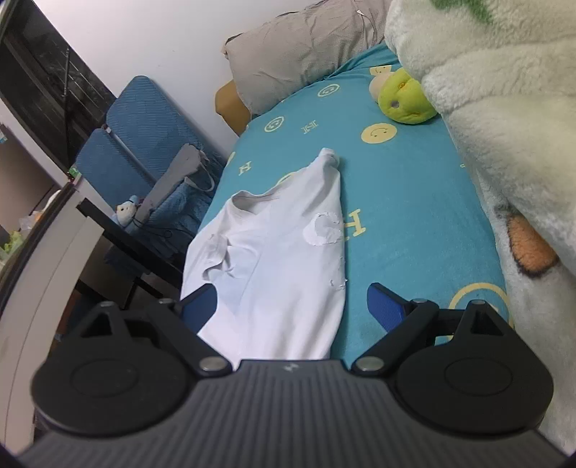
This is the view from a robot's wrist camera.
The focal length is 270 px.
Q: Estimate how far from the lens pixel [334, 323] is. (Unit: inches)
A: The depth is 10.2 in.
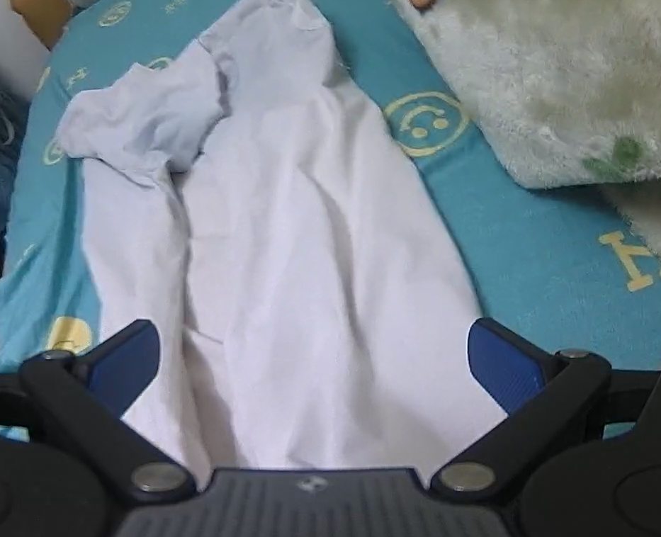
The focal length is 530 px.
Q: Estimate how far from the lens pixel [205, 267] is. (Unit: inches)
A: The depth is 15.2 in.
